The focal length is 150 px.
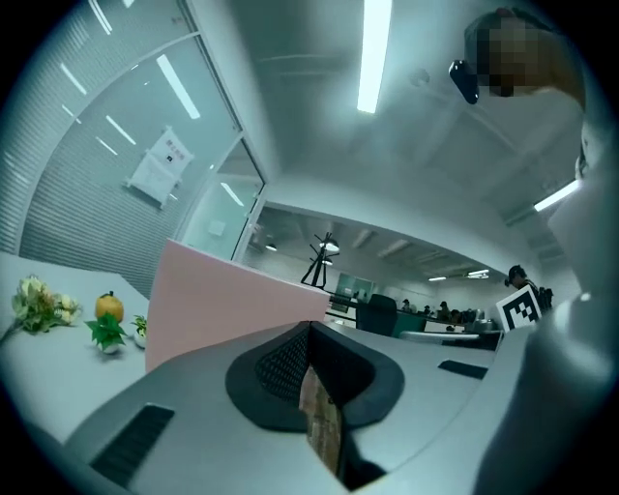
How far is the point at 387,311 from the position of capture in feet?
4.863

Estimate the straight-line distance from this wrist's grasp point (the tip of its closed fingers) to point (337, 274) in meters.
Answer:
4.667

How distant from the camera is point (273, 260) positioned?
450.7 centimetres

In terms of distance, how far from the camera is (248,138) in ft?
4.650

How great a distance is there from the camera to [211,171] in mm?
1151

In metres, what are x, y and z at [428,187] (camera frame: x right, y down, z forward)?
(2.310, -1.207, 2.174)

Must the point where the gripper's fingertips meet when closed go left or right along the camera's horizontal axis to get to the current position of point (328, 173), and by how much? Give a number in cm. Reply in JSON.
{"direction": "right", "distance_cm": 36.3}

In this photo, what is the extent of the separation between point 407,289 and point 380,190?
3.722 metres

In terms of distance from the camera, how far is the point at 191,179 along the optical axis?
99.1 centimetres

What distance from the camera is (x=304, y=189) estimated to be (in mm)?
2326

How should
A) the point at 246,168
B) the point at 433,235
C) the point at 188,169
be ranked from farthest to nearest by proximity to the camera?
the point at 433,235
the point at 246,168
the point at 188,169

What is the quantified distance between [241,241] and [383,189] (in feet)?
8.049

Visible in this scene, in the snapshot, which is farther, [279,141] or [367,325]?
[279,141]

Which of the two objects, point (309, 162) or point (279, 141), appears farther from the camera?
point (309, 162)

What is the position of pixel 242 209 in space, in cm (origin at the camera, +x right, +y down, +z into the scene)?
(-97.2, -61.8, 204.3)

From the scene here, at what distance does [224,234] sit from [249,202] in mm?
608

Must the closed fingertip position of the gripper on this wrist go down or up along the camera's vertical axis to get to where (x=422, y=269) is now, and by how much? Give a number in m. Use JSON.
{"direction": "down", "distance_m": 0.600}

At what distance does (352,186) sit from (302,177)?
0.877 m

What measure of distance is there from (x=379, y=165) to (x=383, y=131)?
2.113ft

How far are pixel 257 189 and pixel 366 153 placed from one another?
2.045 metres

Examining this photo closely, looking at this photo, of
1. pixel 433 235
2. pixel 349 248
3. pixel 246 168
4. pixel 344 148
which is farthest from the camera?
pixel 349 248

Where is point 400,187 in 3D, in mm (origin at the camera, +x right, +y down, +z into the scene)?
(1664, -1130, 2220)

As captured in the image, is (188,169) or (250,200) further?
(250,200)

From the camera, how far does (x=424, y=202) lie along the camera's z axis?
6.938 ft

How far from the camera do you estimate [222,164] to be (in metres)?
1.381

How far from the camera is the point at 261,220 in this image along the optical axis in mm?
4620

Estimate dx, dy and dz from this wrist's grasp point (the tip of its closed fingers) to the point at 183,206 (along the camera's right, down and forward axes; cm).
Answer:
(-106.4, -43.1, 89.0)
